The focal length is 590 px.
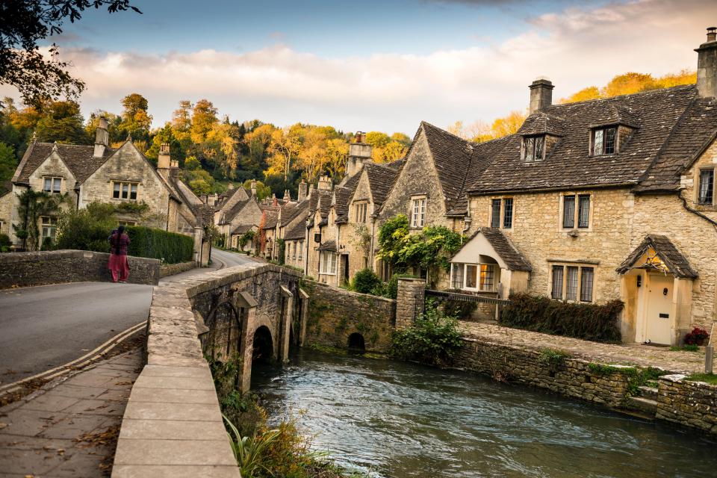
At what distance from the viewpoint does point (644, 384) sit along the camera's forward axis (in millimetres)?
16875

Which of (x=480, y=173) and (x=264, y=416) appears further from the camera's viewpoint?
(x=480, y=173)

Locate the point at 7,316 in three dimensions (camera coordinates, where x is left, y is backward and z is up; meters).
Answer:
(7.31, -12.23, -1.61)

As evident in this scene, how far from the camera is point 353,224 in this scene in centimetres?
3725

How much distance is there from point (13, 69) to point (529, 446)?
13.5 m

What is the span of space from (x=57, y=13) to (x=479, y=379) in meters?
17.6

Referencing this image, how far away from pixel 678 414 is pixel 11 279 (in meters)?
19.1

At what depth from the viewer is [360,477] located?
10914 mm

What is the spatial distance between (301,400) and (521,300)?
11.4 m

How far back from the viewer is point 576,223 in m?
24.4

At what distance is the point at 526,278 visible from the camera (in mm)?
26016

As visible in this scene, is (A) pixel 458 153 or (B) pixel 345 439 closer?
(B) pixel 345 439

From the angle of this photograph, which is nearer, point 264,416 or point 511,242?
point 264,416

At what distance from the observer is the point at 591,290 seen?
23938 millimetres

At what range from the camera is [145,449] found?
3.88m

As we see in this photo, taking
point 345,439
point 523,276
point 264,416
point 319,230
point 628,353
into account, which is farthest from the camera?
point 319,230

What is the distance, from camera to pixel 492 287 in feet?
89.1

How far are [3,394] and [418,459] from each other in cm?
903

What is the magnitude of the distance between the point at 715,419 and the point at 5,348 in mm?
15797

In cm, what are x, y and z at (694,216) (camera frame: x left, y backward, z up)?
(-1182, -2070, 78)

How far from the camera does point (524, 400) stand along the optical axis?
18.6 meters

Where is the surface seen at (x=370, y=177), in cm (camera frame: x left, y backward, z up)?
(-71, -3622, 380)

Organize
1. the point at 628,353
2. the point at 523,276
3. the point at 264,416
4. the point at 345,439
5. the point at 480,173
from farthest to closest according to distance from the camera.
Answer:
the point at 480,173 > the point at 523,276 > the point at 628,353 > the point at 345,439 > the point at 264,416
